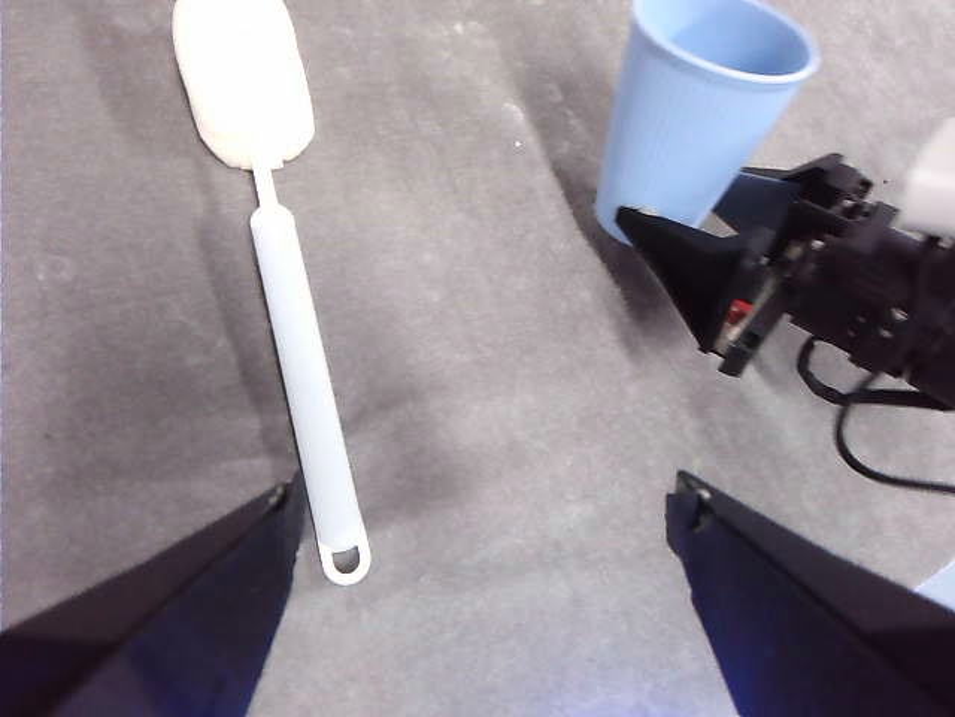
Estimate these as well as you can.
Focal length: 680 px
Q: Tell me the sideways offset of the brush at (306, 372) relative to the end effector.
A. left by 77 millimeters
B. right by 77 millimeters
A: A
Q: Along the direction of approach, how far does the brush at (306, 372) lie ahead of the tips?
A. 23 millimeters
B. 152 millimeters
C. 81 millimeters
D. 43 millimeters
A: B
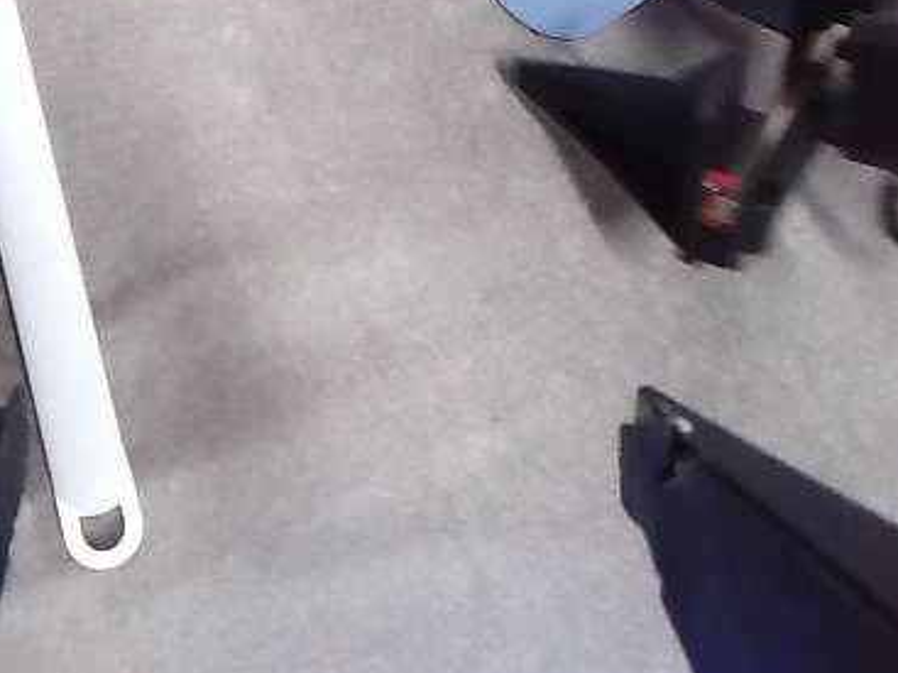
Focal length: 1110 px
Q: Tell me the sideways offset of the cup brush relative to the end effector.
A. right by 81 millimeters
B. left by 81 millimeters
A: B
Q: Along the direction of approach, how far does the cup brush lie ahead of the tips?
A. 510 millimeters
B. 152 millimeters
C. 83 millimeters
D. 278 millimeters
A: B
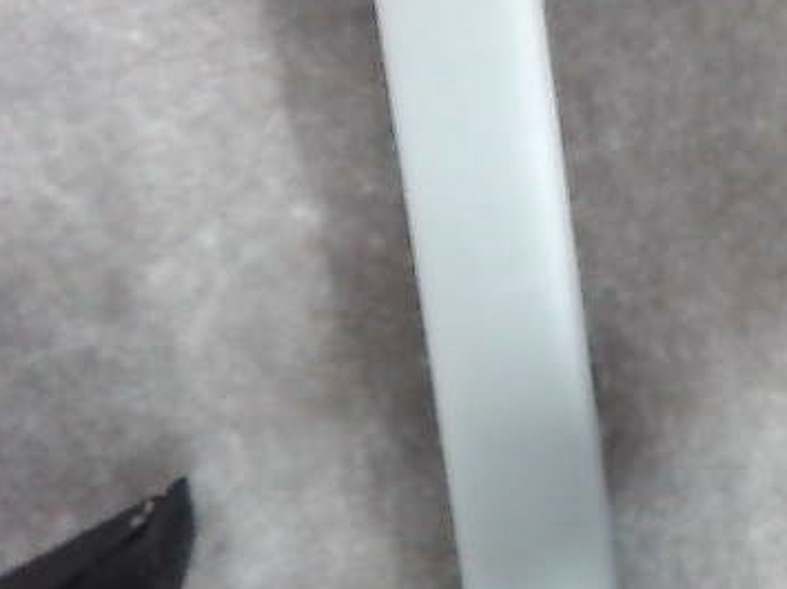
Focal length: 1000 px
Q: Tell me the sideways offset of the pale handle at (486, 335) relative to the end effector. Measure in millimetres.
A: Left by 5 millimeters
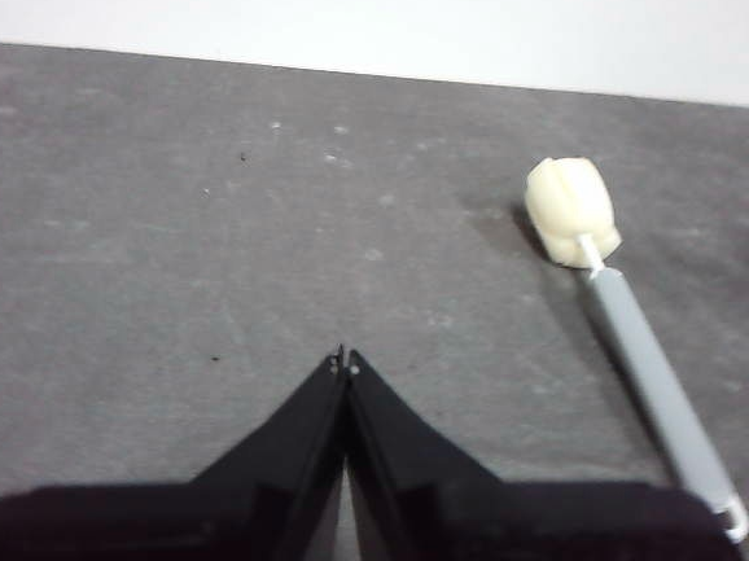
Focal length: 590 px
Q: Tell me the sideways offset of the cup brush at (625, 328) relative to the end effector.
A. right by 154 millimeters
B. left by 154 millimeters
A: A
